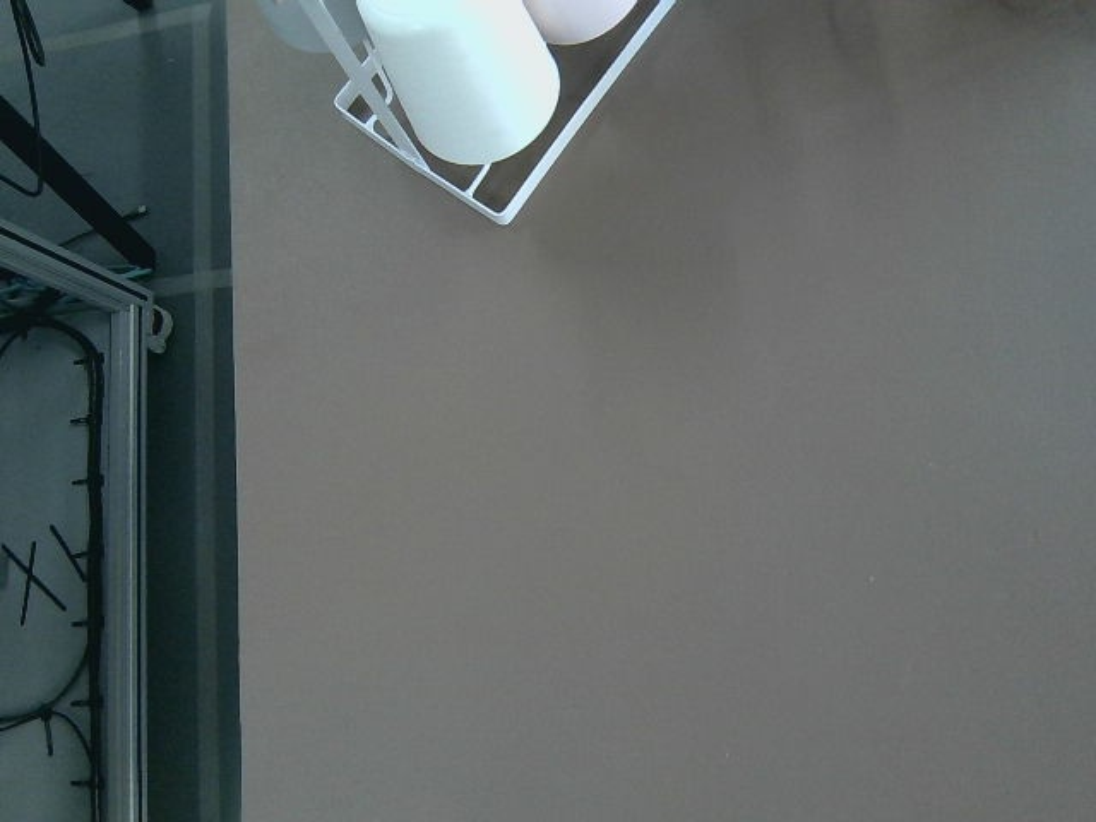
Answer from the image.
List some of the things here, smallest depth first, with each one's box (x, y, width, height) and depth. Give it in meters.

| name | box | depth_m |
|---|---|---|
| white cup | [358, 0, 202, 164] | 0.348 |
| white wire rack | [300, 0, 376, 224] | 0.458 |
| aluminum profile frame | [0, 219, 154, 603] | 1.391 |

